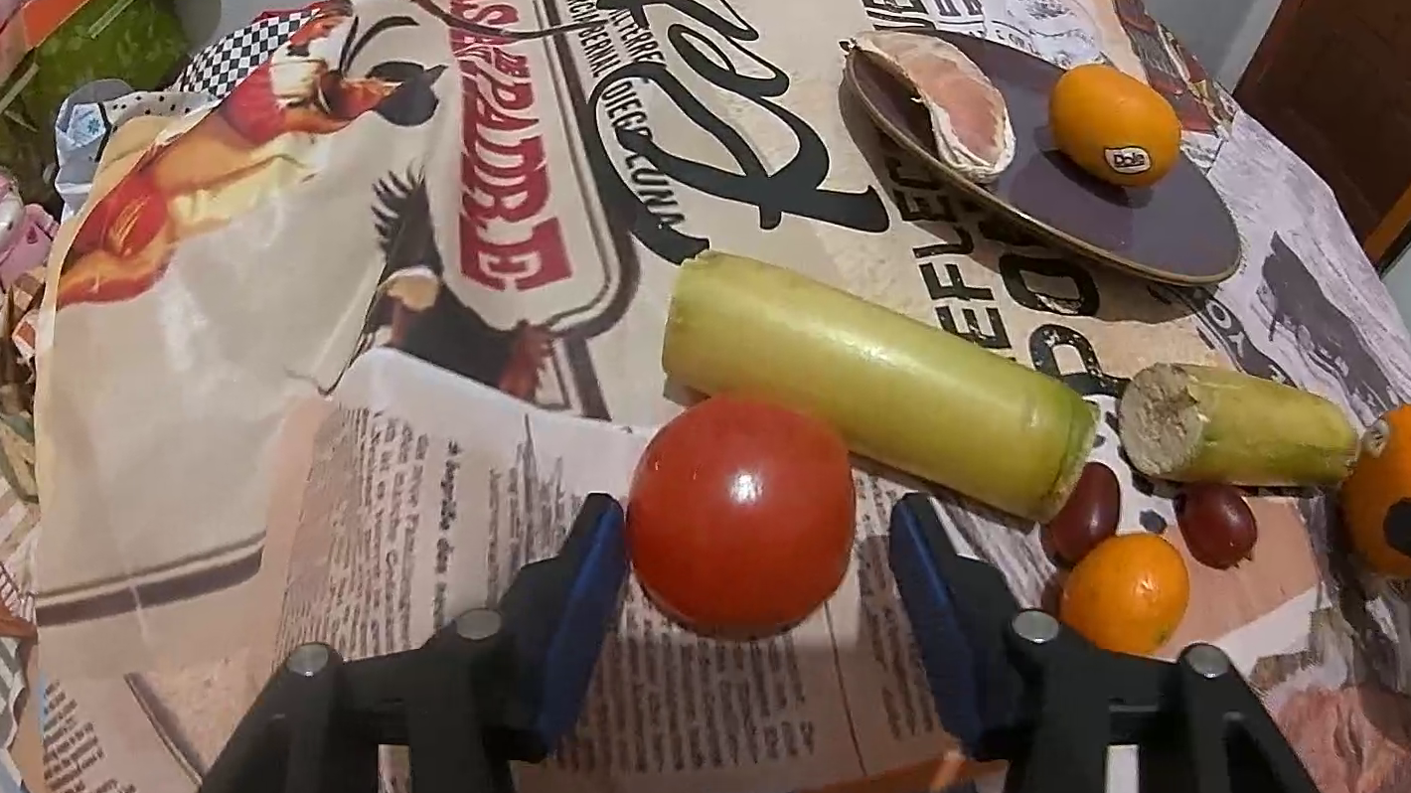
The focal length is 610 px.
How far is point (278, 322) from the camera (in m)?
0.14
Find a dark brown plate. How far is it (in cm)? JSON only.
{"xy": [1175, 233], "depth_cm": 21.4}
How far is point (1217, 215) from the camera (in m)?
0.22
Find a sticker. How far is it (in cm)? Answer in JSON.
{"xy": [1120, 157], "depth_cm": 21.0}
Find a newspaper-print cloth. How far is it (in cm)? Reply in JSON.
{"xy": [337, 403], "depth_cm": 12.5}
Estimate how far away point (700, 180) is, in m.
0.20
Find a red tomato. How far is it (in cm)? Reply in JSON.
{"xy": [739, 507], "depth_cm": 10.3}
